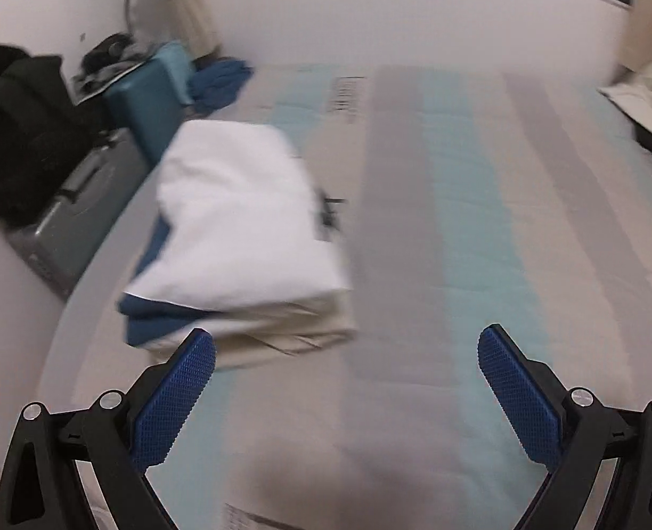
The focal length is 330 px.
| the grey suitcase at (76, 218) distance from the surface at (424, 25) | 116.3 centimetres |
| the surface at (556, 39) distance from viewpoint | 70.5 centimetres |
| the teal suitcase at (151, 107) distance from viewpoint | 82.8 centimetres |
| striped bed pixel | (455, 212) |
